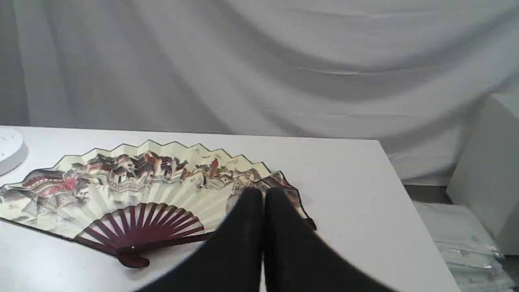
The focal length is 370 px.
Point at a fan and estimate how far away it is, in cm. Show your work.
Location: (143, 198)
Endpoints: (18, 223), (286, 181)
Span in pixels = √((286 − 18)² + (223 − 181)²) = 271 px
True span ≈ 47.2 cm
Distance from the camera = focal length × true span / span in pixels = 370 × 47.2 / 271 = 64.4 cm
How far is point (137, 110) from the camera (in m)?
1.631
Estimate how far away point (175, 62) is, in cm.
151.5
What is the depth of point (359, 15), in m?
1.430
